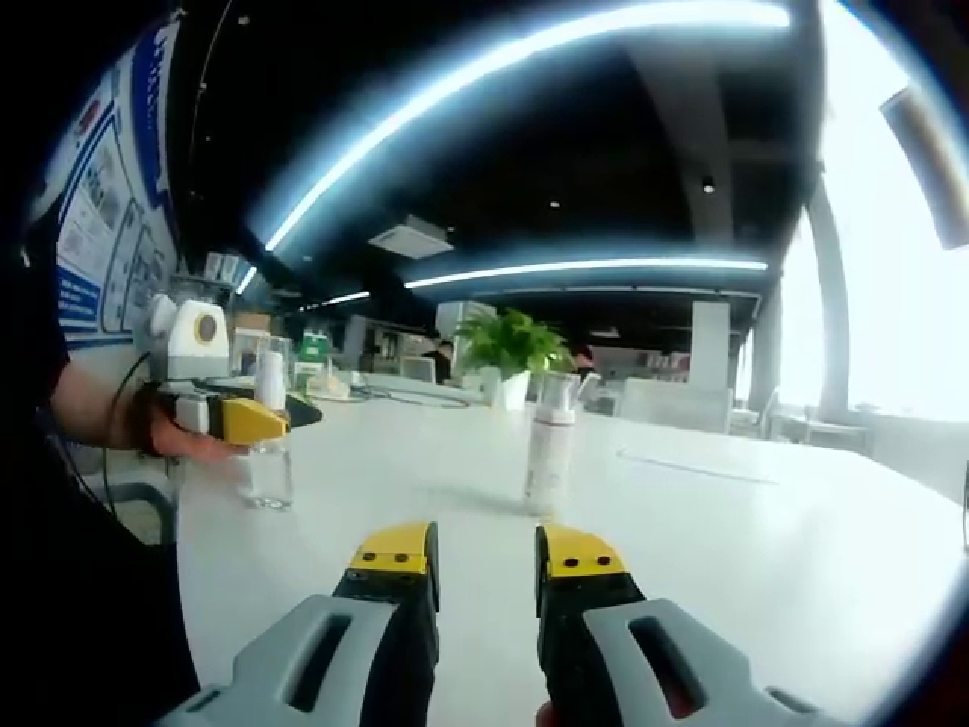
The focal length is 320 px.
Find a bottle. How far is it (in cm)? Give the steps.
Pixel: (553, 427)
Opposite edges: (531, 444), (571, 449)
Size in pixels = √((571 - 531)² + (449 - 444)²) = 40 px
Physical size ≈ 3.4 cm
Depth = focal length × physical size / size in pixels = 320 × 3.4 / 40 = 27.2 cm
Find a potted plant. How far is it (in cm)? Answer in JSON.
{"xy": [509, 344], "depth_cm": 93.9}
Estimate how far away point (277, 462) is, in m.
0.176
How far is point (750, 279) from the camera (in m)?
3.439
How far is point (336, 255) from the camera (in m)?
4.350
